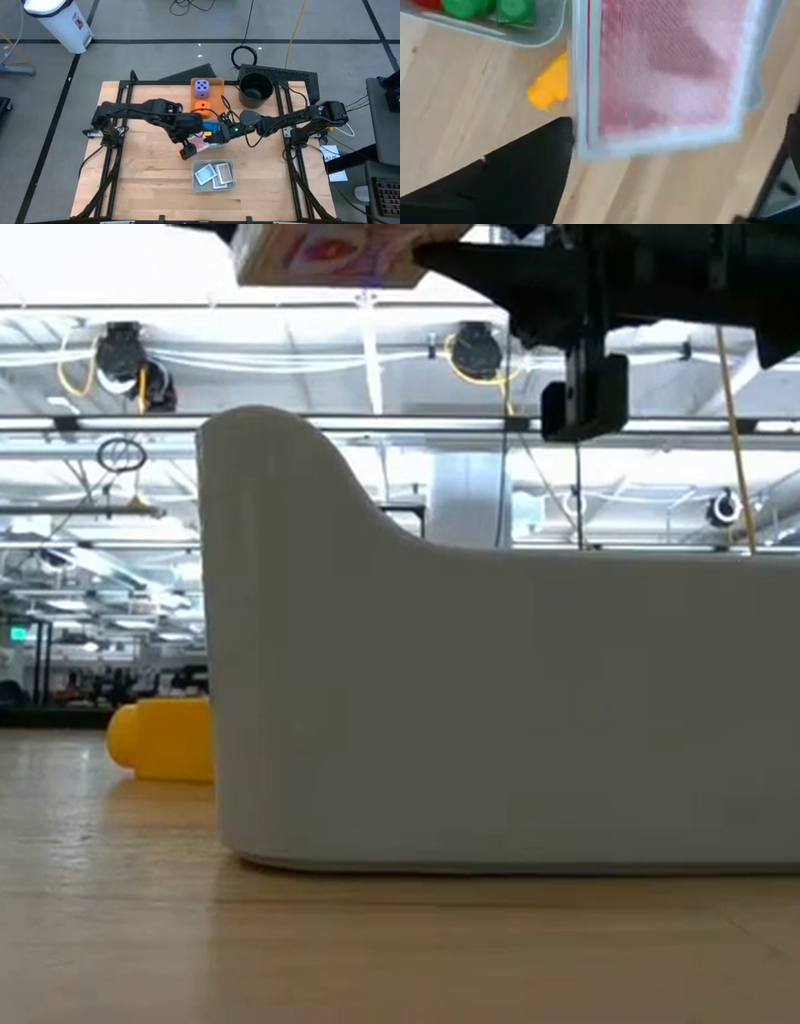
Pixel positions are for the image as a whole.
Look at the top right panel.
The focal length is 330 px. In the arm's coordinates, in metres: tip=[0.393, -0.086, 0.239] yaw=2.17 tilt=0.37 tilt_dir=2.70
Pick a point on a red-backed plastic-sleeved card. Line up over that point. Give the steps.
Red-backed plastic-sleeved card: pixel (670, 18)
Where the gripper would land: (674, 123)
Gap right in the picture ≈ -0.005 m
Gap up in the picture ≈ 0.035 m
Picture right, in the arm's axes = (cos(yaw), sin(yaw)) = (cos(2.17), sin(2.17)) = (-0.564, 0.826)
Picture up, in the arm's axes = (-sin(yaw), cos(yaw)) = (-0.826, -0.564)
Move = gap right * picture right + gap up * picture up = -0.005 * (-0.564, 0.826) + 0.035 * (-0.826, -0.564) = (-0.026, -0.024) m
Target = tip + move = (0.393, -0.086) + (-0.026, -0.024) = (0.367, -0.110) m
Length of the move = sqrt((-0.026)^2 + (-0.024)^2) = 0.035 m
Lined up before moving (within 0.02 m)? 0.035 >= 0.02, so no
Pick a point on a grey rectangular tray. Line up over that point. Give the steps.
Grey rectangular tray: pixel (538, 18)
Where the gripper would land: (674, 123)
Gap right in the picture ≈ -0.039 m
Gap up in the picture ≈ 0.032 m
Picture right, in the arm's axes = (cos(yaw), sin(yaw)) = (cos(2.17), sin(2.17)) = (-0.564, 0.826)
Picture up, in the arm's axes = (-sin(yaw), cos(yaw)) = (-0.826, -0.564)
Move = gap right * picture right + gap up * picture up = -0.039 * (-0.564, 0.826) + 0.032 * (-0.826, -0.564) = (-0.004, -0.050) m
Target = tip + move = (0.393, -0.086) + (-0.004, -0.050) = (0.389, -0.136) m
Length of the move = sqrt((-0.004)^2 + (-0.050)^2) = 0.050 m
Lined up before moving (within 0.02 m)? 0.050 >= 0.02, so no
